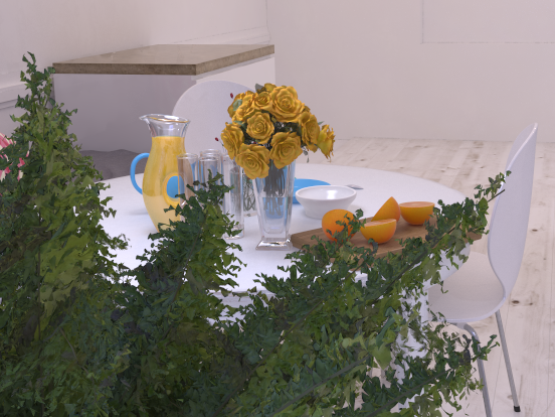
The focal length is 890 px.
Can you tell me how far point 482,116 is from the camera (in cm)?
629

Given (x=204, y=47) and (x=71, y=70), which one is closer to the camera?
(x=71, y=70)

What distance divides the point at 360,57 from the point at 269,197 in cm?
478

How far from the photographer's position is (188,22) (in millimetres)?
5252

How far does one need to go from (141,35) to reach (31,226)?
4.45 meters

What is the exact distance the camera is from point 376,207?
7.13 feet

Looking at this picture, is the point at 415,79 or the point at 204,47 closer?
the point at 204,47

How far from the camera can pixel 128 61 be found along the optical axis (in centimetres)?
381

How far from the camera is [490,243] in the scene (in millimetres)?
1902

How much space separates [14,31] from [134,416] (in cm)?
344

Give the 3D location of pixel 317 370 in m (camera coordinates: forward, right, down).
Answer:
(0.31, 0.01, 0.05)

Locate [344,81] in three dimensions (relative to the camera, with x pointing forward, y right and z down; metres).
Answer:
(6.54, 0.49, -0.94)

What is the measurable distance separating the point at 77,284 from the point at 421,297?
1.47 metres

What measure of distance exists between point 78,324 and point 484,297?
1799 mm

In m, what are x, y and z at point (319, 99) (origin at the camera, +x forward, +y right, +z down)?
(6.63, 0.31, -0.82)

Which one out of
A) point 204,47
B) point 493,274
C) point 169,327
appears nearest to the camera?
point 169,327

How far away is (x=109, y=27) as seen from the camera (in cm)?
436

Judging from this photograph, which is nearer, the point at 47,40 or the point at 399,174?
the point at 399,174

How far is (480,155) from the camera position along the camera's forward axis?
19.2 ft

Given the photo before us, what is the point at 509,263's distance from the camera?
2.01 meters

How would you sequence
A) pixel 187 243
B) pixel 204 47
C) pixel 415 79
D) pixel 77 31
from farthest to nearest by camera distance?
pixel 415 79 > pixel 204 47 > pixel 77 31 > pixel 187 243

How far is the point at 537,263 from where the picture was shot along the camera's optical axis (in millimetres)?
3669

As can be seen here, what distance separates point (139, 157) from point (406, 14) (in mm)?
4506
